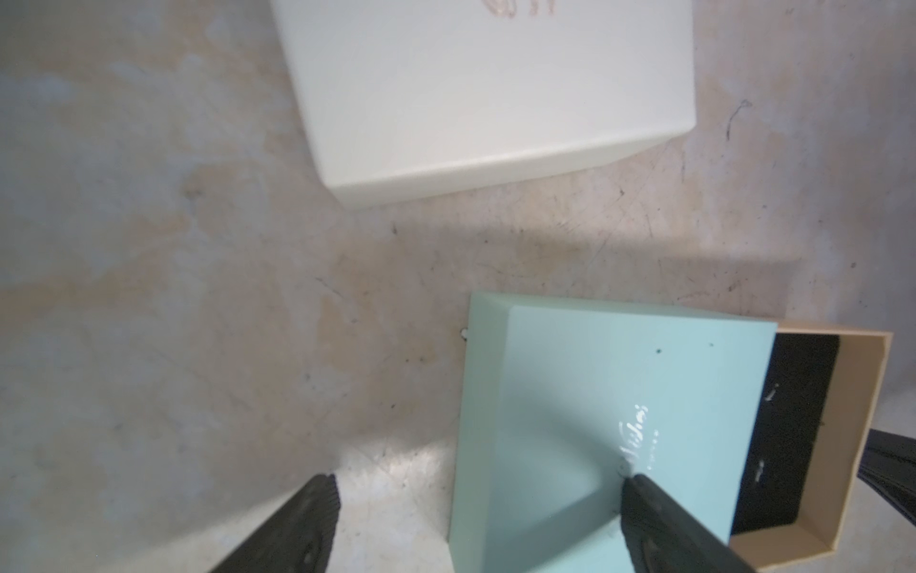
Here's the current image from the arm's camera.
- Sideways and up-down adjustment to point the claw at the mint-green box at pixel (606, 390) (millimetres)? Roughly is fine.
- Right: 35 millimetres, then up: 32 millimetres
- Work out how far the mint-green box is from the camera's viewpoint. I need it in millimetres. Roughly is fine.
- 83 millimetres
